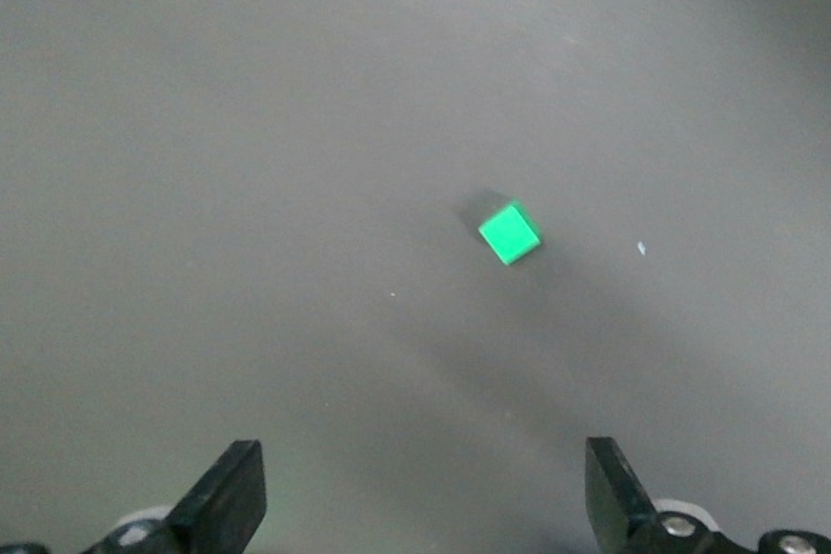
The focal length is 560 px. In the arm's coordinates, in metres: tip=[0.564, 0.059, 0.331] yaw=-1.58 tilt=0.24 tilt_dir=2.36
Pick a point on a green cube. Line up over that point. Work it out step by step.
Green cube: at (511, 234)
Spot straight below the gripper: (510, 244)
Error right in the picture ≈ 0.001 m
Error up in the picture ≈ 0.008 m
Picture right, in the arm's axes = (cos(yaw), sin(yaw)) = (cos(-1.58), sin(-1.58)) = (-0.009, -1.000)
Picture up, in the arm's axes = (-sin(yaw), cos(yaw)) = (1.000, -0.009)
Move = error right × picture right + error up × picture up = 0.001 × (-0.009, -1.000) + 0.008 × (1.000, -0.009) = (0.008, -0.001) m
New position = tip + move = (0.564, 0.059) + (0.008, -0.001) = (0.572, 0.058) m
Distance to move = √(0.008² + (-0.001)²) = 0.008 m
Already lined up (within 0.02 m)? 0.008 < 0.02, so yes
